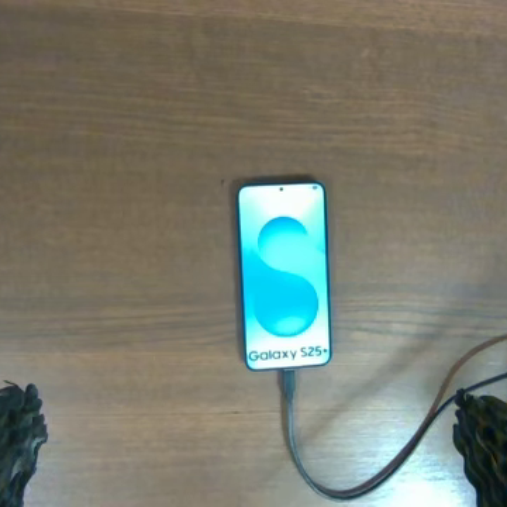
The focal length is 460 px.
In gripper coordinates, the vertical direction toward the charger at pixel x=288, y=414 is down.
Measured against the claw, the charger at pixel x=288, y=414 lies right.
